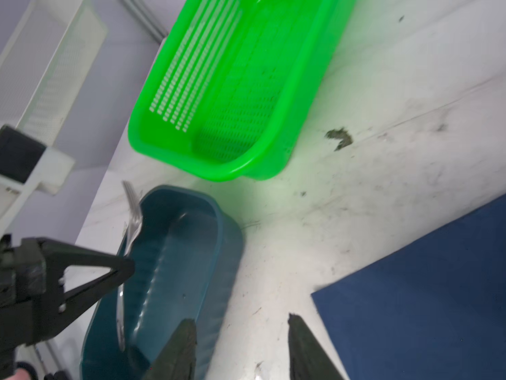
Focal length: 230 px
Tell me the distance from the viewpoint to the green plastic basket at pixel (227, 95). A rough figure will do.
15 inches

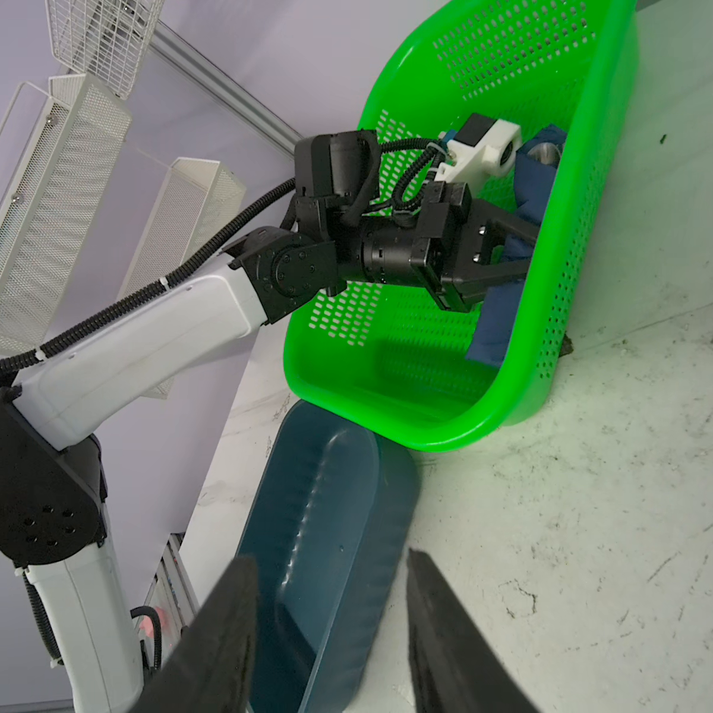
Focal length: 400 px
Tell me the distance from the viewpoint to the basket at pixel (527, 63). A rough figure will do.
15 inches

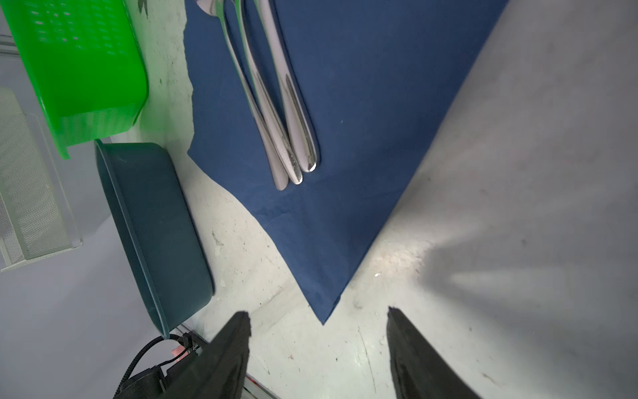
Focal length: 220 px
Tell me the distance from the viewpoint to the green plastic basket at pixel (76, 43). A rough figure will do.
9 inches

